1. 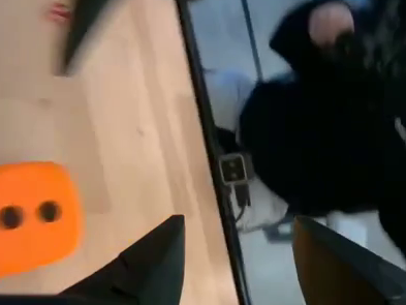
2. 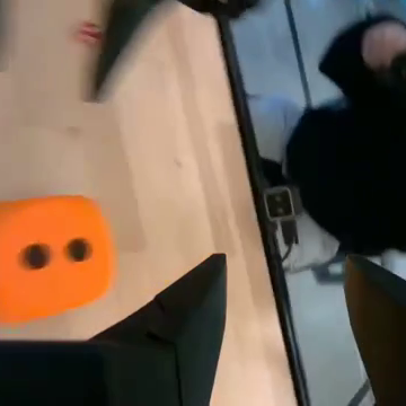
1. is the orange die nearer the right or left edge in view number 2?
left
